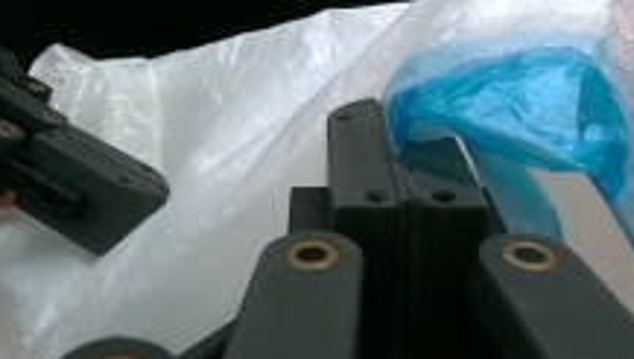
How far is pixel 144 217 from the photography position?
0.175m

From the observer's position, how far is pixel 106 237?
0.178 metres

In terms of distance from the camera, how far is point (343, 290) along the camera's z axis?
0.214ft

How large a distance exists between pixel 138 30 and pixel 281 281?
141.5 cm

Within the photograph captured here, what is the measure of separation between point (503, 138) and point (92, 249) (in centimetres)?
12.7

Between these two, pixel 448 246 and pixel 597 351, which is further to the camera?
pixel 448 246

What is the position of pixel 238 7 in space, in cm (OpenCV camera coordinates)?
(-19.9, -43.7, 157.4)

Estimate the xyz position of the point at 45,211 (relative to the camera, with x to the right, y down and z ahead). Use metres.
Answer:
(-0.075, 0.008, 0.177)

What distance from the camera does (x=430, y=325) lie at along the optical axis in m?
0.081

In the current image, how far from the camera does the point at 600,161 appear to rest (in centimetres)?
8.9

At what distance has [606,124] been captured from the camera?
0.291 ft

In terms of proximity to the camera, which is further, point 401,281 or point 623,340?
point 401,281

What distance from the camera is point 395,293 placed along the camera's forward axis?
8.1cm

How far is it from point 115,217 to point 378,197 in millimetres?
113

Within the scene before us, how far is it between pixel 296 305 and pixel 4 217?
16.1 cm

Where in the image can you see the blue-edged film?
(524, 103)

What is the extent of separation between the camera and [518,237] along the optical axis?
0.074 m
